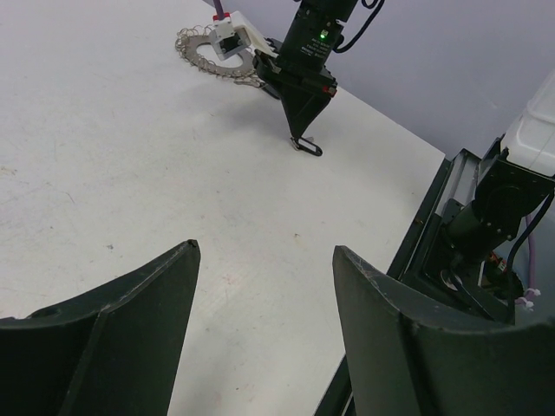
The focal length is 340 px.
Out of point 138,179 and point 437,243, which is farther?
point 437,243

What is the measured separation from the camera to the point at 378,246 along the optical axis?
419 mm

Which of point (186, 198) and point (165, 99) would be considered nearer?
point (186, 198)

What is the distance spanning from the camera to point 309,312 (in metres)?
0.33

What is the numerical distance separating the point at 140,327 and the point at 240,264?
24.6cm

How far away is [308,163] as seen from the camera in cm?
48.5

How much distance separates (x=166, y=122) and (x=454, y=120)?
54.6 cm

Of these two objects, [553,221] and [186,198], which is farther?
[553,221]

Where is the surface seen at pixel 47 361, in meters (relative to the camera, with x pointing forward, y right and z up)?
(0.054, -0.037, -0.024)

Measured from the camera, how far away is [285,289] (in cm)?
33.4

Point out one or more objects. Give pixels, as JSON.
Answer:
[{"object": "keyring", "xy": [205, 54]}]

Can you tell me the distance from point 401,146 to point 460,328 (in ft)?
1.97

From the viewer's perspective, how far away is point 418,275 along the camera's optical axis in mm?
406

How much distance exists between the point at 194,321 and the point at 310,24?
33.0 centimetres

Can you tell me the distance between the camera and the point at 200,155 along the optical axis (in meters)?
0.42

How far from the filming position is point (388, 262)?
1.336ft

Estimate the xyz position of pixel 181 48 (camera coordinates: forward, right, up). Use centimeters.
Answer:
(58.0, -16.1, 28.1)

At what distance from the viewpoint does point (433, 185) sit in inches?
22.16
